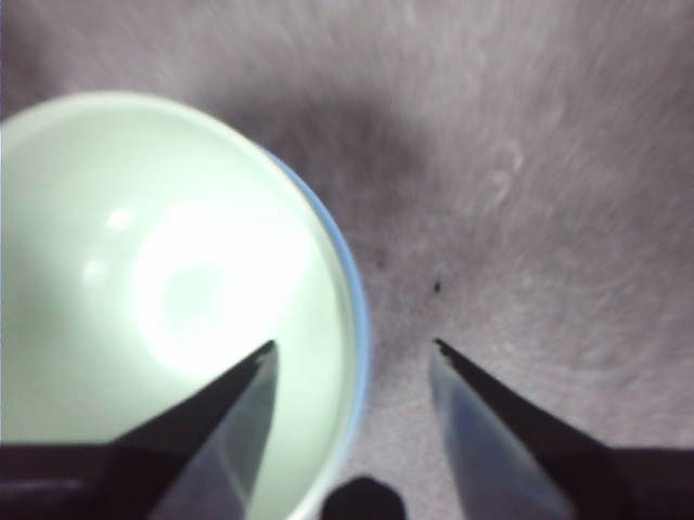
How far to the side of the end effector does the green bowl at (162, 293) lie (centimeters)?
Left: 8.1 centimeters.

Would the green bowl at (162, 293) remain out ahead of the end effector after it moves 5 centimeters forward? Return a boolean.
True

